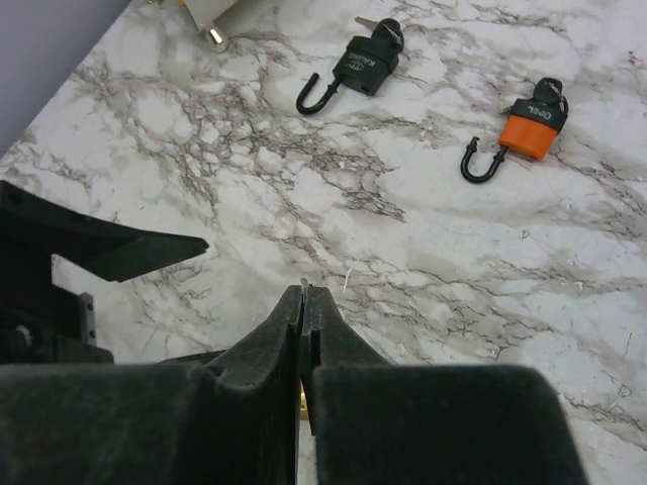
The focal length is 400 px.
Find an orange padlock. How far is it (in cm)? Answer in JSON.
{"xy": [538, 118], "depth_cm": 34.4}
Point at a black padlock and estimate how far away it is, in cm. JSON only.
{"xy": [369, 60], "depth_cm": 41.3}
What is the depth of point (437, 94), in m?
0.41
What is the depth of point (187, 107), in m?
0.50
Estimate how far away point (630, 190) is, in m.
0.33
